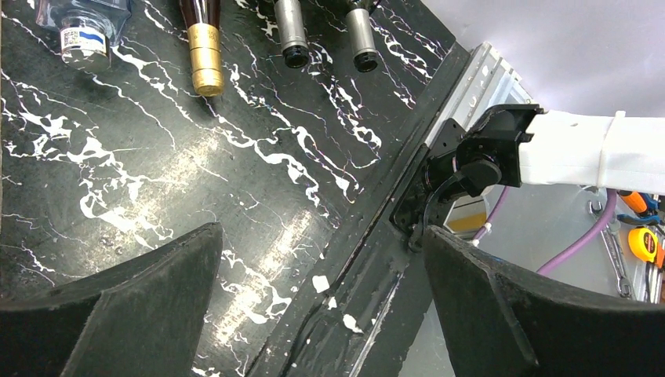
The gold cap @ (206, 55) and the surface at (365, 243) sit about 26.7 cm from each other.
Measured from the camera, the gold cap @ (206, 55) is 32.0 cm away.
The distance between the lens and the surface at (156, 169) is 32.9 cm.
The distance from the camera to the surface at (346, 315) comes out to 38.2 cm.
